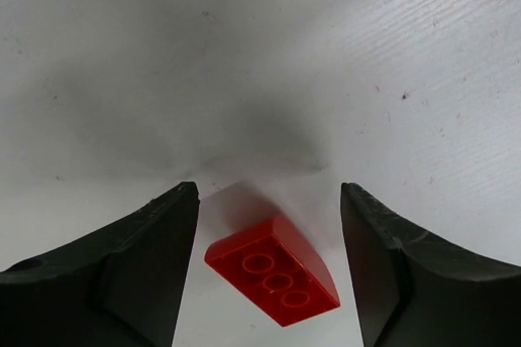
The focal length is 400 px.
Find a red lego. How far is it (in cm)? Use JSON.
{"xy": [269, 260], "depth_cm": 16.0}
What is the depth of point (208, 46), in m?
0.125
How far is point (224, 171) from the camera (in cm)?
15.7
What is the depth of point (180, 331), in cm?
22.9
